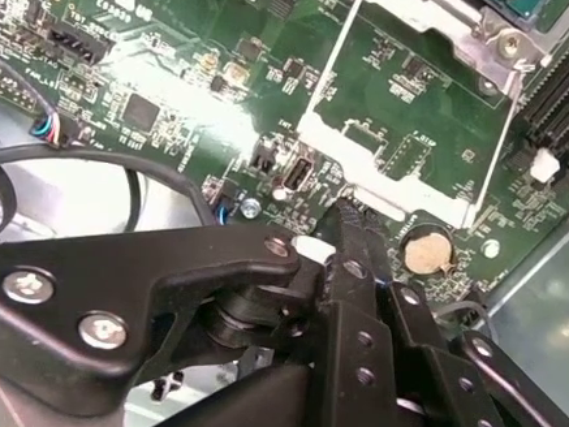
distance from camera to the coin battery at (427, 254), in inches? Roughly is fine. 8 inches.
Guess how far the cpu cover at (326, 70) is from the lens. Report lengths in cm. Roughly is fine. I'd say 17 centimetres.
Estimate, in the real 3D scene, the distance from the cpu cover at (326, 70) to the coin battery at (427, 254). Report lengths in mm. Around 83 millimetres, point to point.
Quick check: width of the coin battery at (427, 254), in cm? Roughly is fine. About 2 centimetres across.
